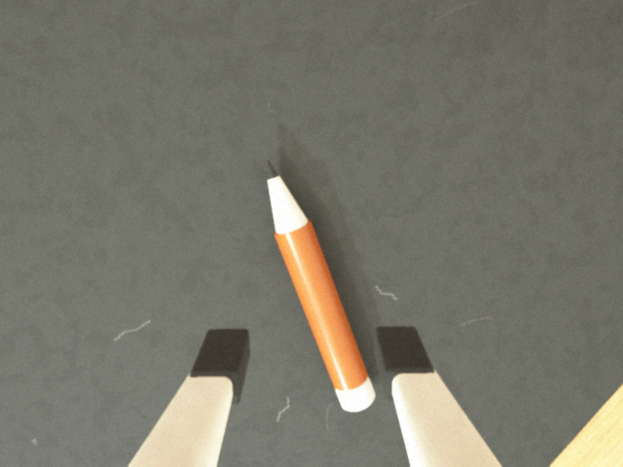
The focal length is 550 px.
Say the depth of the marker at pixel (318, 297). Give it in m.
0.235 m
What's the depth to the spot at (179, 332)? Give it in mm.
255 mm
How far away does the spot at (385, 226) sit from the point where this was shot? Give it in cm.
24.4 cm
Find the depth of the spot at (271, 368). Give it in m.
0.262 m
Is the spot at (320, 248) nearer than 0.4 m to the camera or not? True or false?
true
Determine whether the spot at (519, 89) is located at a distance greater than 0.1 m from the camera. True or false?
true
